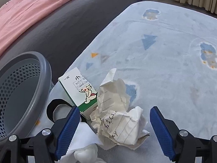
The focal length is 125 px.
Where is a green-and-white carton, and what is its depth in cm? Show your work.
Location: (80, 90)
Opposite edges: (70, 99), (90, 83)
Apparent size = √((90 - 70)² + (99 - 83)²) = 26 px
Actual size ≈ 3.6 cm
Distance from the camera = focal length · actual size / apparent size = 125 · 3.6 / 26 = 17.3 cm
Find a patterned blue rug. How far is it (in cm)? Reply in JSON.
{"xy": [186, 62], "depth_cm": 21.3}
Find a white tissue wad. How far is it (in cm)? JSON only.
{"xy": [87, 151], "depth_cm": 11.8}
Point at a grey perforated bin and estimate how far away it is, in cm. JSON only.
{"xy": [42, 70], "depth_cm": 22.1}
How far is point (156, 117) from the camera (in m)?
0.100
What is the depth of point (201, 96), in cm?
16.7
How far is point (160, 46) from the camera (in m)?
0.247
